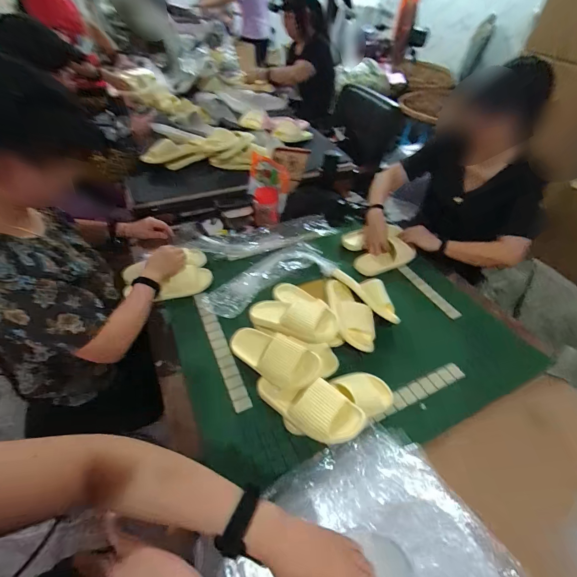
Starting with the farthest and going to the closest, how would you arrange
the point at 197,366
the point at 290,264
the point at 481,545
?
the point at 290,264, the point at 197,366, the point at 481,545

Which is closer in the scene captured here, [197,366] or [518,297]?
[197,366]

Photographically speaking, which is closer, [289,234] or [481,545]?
[481,545]

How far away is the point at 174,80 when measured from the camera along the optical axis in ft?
6.252

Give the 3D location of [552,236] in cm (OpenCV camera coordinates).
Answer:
(133.4, -26.3, 159.9)

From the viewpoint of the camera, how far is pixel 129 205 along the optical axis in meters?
1.130

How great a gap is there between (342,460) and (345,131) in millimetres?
1682

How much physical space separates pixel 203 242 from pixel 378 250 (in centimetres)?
60.1

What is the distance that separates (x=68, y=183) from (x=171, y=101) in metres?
0.553

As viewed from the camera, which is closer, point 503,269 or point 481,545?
point 481,545

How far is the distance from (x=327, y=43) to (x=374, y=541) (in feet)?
7.046

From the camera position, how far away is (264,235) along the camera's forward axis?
1.112 m

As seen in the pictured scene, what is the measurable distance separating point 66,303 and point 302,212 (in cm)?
87.9

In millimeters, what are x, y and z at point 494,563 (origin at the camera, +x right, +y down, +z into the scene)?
(344, 458, 526)

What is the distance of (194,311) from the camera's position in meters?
0.905

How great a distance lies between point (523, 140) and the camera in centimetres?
94.7

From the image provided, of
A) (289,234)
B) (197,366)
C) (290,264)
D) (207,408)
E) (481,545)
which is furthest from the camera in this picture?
(289,234)

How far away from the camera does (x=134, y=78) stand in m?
1.724

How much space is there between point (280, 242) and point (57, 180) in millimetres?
845

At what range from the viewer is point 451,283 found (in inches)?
40.24

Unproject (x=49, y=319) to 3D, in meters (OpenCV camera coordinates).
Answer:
(-0.450, 0.058, 0.594)

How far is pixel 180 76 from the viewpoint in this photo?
1.863 metres

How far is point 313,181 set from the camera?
4.328ft
